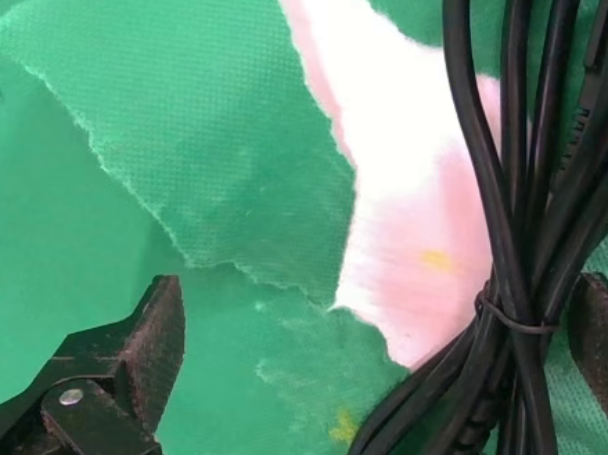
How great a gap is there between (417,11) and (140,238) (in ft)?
0.387

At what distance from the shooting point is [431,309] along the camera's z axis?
6.50 inches

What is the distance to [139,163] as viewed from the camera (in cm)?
18.9

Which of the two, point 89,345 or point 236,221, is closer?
point 89,345

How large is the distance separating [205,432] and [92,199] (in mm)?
90

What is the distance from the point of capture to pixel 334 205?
0.172m

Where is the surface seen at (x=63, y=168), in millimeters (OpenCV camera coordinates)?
(-84, -20, 217)

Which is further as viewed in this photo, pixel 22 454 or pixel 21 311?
pixel 21 311

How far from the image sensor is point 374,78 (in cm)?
16.1

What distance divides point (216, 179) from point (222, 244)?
0.020 metres

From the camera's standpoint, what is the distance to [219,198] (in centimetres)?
18.4

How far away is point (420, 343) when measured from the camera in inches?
6.64

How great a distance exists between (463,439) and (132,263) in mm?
127

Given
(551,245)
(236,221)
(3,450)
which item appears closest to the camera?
(3,450)

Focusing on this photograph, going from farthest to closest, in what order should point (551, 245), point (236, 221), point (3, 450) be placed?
point (236, 221) → point (551, 245) → point (3, 450)

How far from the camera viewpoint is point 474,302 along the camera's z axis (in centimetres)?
15.9

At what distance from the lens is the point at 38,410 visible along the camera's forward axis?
10.9cm

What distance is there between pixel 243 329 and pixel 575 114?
11.7cm

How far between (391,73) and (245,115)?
0.142 feet

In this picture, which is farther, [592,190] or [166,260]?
[166,260]

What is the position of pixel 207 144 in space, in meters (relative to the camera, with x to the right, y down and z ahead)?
(-0.028, -0.024, 0.181)

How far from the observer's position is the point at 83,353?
0.403 ft

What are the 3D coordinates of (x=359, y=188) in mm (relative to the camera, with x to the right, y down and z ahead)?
(16, -11, 167)
